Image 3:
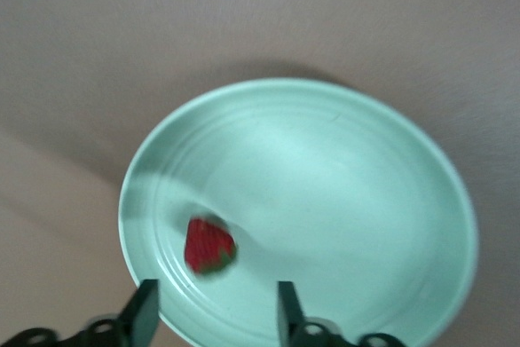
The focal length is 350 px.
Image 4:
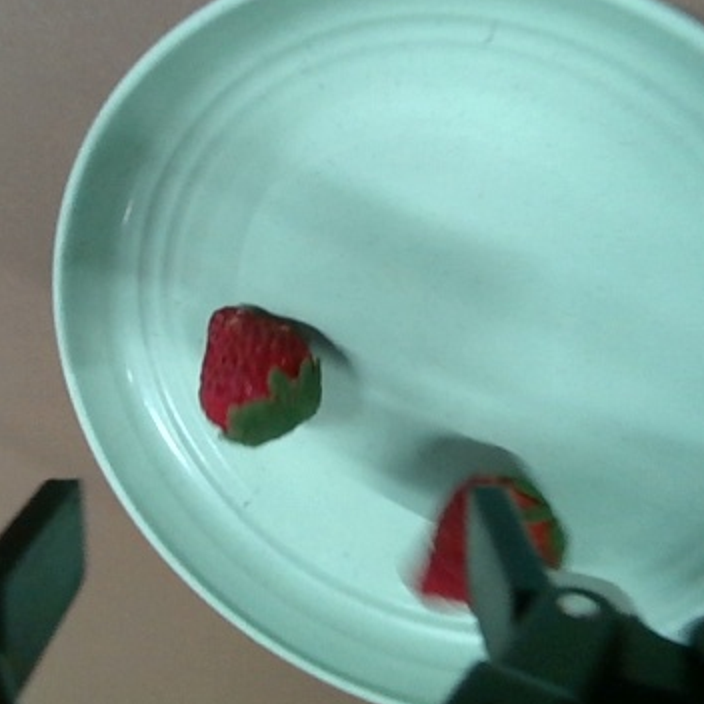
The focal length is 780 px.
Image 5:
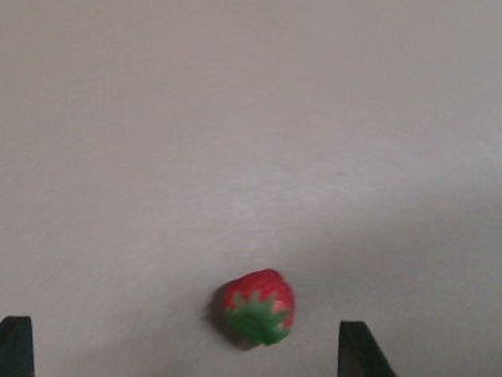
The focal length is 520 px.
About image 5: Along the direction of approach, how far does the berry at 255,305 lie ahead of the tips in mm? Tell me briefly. 51 mm in the pointing direction.
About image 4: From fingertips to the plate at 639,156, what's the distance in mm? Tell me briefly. Looks like 111 mm.
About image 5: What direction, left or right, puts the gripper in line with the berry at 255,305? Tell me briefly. Right, I think.
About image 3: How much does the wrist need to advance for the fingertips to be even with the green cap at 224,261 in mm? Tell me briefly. 49 mm forward.
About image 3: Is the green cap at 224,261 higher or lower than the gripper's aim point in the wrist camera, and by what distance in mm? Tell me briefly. Moving 8 mm up aligns it.
